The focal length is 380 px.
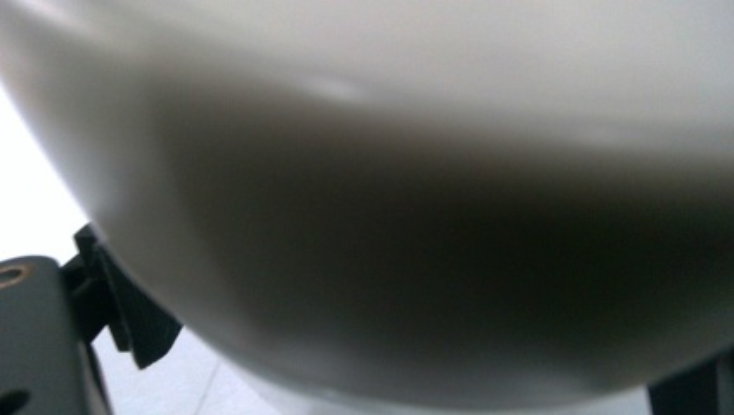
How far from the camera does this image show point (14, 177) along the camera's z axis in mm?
222

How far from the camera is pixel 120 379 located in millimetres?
166

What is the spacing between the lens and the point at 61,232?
0.204 meters

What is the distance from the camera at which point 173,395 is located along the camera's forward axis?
165 millimetres

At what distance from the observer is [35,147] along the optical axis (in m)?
0.237
